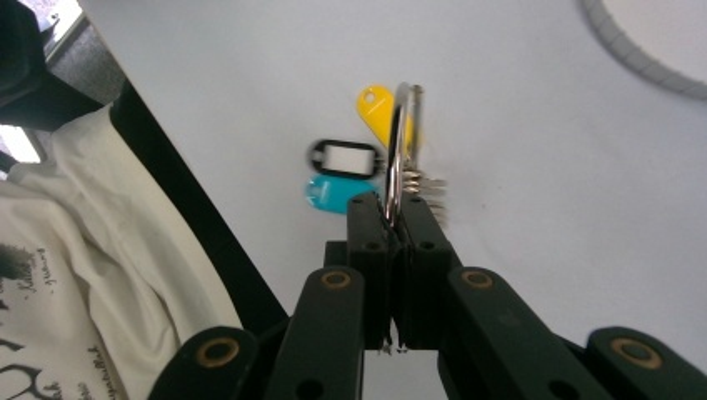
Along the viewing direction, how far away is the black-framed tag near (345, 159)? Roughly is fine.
0.22 meters
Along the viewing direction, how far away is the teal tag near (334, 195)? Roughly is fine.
0.22 meters
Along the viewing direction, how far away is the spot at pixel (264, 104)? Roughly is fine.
0.24 meters
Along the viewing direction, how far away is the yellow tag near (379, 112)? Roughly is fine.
0.21 meters
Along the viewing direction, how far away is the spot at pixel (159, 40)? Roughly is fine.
0.26 meters
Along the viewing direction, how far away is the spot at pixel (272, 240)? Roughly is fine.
0.24 meters
